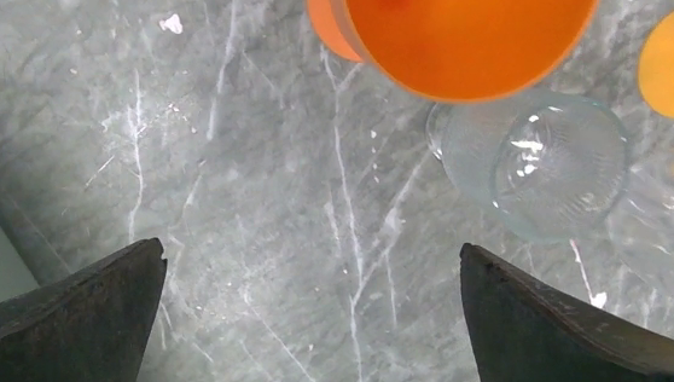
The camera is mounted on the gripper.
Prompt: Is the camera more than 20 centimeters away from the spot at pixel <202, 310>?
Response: Yep.

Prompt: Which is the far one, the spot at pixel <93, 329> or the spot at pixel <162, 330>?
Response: The spot at pixel <162, 330>.

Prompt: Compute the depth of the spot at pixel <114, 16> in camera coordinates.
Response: 29.2 centimeters.

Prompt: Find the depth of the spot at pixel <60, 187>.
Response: 31.4 centimeters.

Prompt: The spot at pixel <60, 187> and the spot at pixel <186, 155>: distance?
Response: 7.9 centimeters.

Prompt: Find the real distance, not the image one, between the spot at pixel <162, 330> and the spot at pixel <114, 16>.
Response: 20.2 centimeters.

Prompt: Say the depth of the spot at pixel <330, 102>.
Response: 32.3 centimeters.

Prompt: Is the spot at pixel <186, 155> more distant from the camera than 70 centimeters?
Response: Nope.

